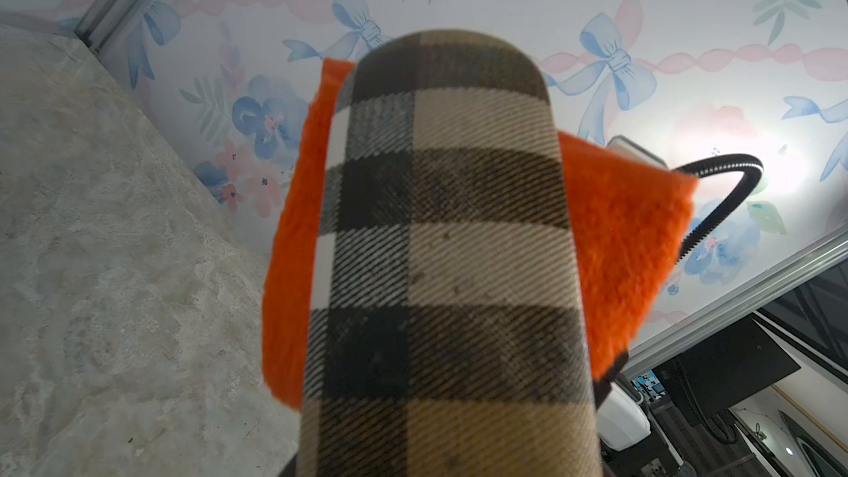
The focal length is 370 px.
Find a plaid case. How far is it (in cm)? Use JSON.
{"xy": [397, 473], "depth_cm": 6.6}
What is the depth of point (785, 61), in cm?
55.8
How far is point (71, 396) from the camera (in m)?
0.33
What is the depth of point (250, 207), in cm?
70.2
